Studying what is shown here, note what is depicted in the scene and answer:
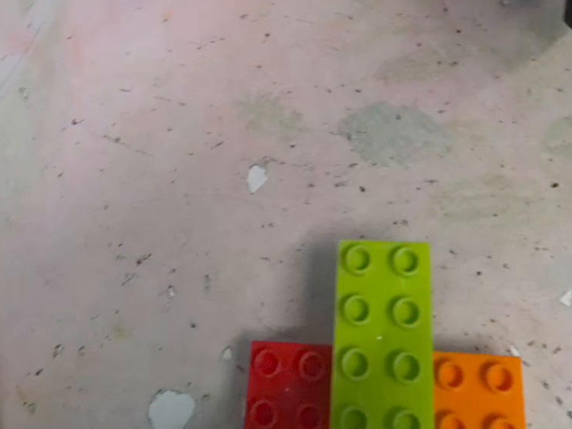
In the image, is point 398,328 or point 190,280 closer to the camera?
point 398,328

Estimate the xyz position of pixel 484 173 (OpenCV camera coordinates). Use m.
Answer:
(0.086, -0.016, 0.217)

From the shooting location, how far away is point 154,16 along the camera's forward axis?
0.271 metres

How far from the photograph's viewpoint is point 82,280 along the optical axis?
233mm

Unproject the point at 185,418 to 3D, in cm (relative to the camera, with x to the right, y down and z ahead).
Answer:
(-3.9, 7.4, 20.9)

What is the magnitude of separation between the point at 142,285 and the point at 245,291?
4.6 cm

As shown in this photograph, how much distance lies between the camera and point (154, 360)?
0.713 feet

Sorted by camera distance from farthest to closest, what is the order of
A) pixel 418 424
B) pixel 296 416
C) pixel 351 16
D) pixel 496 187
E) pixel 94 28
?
pixel 94 28 → pixel 351 16 → pixel 496 187 → pixel 296 416 → pixel 418 424

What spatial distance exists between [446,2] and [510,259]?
12.3cm

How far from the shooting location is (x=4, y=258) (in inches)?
9.55

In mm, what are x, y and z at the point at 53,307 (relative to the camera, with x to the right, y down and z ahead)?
(-101, 37, 231)

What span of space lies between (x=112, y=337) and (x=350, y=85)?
148 mm

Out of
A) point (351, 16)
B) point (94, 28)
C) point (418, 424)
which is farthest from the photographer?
point (94, 28)

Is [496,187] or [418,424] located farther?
[496,187]

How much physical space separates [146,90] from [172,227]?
71 millimetres

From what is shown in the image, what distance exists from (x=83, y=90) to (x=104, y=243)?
80mm

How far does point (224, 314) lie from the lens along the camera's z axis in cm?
21.8

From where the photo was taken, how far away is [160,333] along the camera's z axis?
0.722 ft

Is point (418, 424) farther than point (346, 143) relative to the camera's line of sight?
No

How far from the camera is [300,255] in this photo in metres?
0.220

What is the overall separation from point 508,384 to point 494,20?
0.157 metres

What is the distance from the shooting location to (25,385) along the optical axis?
0.223 meters

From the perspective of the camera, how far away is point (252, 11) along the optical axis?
0.262 meters
